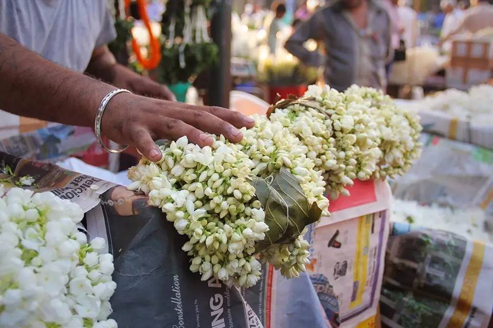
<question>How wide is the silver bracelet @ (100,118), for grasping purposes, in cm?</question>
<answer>6.7 cm</answer>
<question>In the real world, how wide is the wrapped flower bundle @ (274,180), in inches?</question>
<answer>6.8 in</answer>
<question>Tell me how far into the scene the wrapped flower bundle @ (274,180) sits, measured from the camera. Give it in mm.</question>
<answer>852 mm</answer>
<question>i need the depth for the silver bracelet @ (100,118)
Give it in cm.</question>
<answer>88.3 cm</answer>
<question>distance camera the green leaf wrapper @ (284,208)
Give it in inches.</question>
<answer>32.6 in</answer>
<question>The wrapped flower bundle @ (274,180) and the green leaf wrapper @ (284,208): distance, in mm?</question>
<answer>41 mm</answer>
